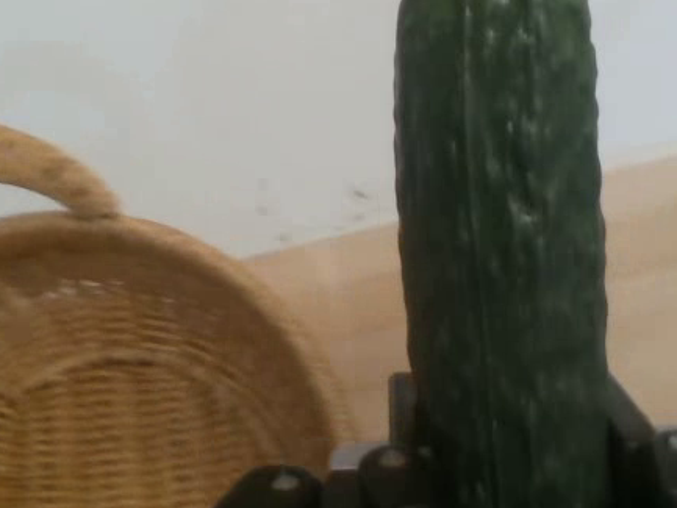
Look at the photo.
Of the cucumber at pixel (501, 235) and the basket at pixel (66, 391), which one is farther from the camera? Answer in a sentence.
Between the basket at pixel (66, 391) and the cucumber at pixel (501, 235), the object deeper in the scene is the basket.
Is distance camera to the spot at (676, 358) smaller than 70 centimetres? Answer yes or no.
Yes
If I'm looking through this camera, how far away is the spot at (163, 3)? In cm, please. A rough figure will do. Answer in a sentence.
The spot at (163, 3) has a depth from the camera of 50 centimetres.
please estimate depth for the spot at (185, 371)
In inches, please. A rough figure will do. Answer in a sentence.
The distance from the camera to the spot at (185, 371) is 16 inches.
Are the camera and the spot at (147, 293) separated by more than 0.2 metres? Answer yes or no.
Yes
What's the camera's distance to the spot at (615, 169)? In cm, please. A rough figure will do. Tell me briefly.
The spot at (615, 169) is at a depth of 40 centimetres.
